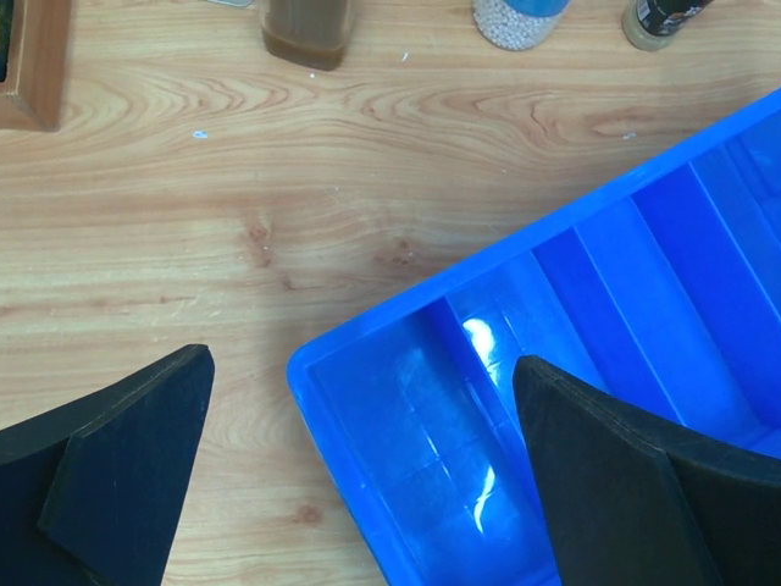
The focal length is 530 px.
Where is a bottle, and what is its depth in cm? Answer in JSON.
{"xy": [305, 25], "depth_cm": 30.4}
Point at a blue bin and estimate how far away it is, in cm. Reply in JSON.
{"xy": [668, 287], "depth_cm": 35.2}
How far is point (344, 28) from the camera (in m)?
0.317
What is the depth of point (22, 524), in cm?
6.9
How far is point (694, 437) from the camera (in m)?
0.089
